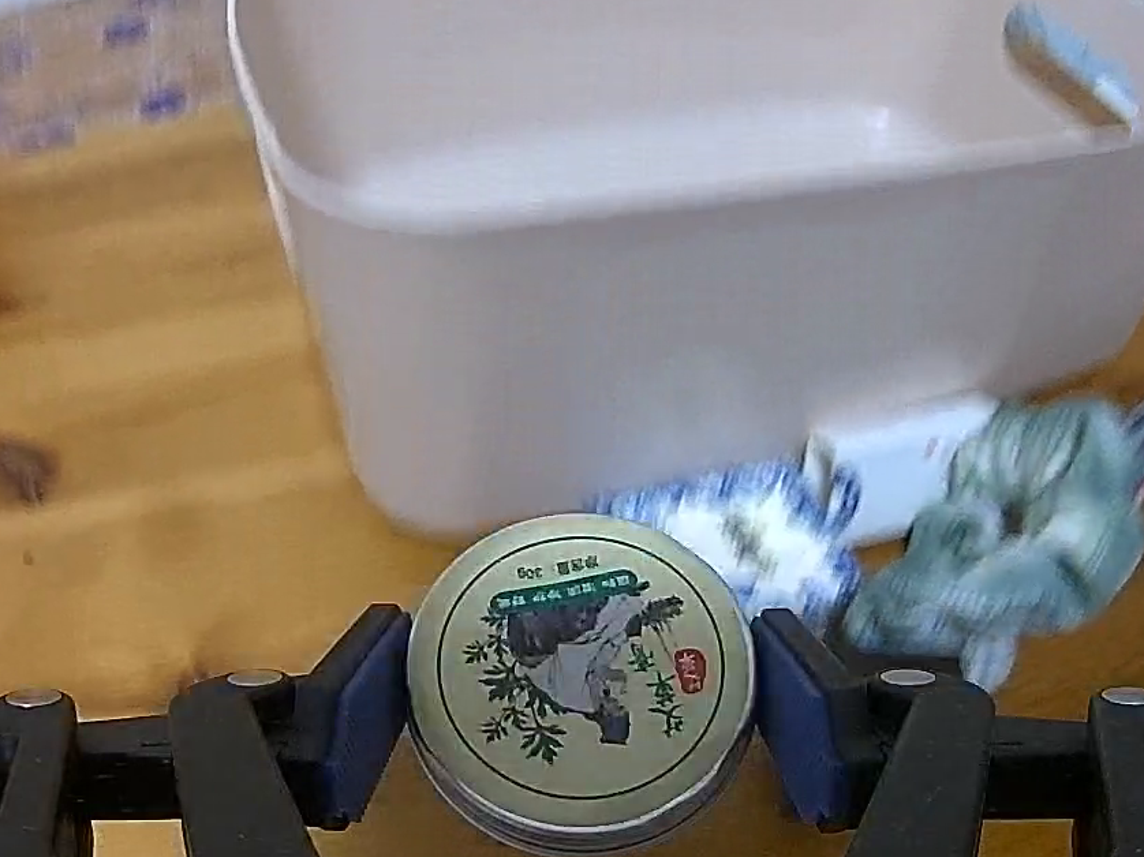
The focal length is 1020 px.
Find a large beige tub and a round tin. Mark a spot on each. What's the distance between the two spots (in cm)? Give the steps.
Large beige tub: pixel (498, 70), depth: about 37.4 cm
Round tin: pixel (582, 661), depth: about 13.2 cm
Difference across the image: about 16.1 cm
Depth difference = 37.4 - 13.2 = 24.2 cm
Straight-line distance = sqrt(difference across the image^2 + depth difference^2) = sqrt(16.1^2 + 24.2^2) = 29.1 cm
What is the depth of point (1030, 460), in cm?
23.9
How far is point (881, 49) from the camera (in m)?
0.415
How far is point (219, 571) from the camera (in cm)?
26.4
